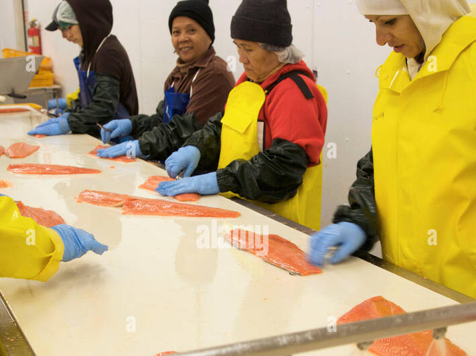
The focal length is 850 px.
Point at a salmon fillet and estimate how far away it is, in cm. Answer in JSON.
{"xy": [418, 348], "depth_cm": 174.1}
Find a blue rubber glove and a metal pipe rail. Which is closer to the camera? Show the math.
Blue rubber glove: pixel (191, 185), depth ≈ 295.8 cm
Metal pipe rail: pixel (340, 337), depth ≈ 122.1 cm
Depths: 122.1 < 295.8
Closer: metal pipe rail
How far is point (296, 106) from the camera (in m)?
2.878
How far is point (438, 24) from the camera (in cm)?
200.7
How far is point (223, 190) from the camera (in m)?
2.980
